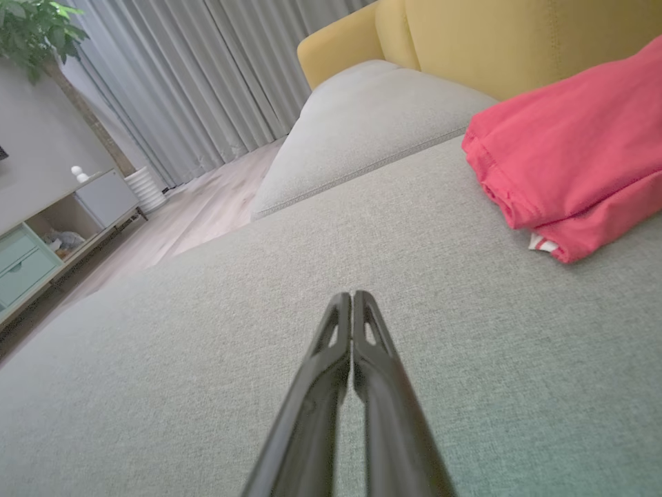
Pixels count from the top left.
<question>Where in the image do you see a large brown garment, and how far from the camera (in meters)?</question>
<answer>This photo doesn't show any large brown garment.</answer>
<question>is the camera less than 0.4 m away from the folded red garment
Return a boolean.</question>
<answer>True</answer>
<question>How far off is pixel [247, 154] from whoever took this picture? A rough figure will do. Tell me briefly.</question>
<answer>Estimated at 3.8 m.</answer>
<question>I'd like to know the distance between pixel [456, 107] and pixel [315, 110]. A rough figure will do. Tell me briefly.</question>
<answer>My estimate is 0.8 m.</answer>
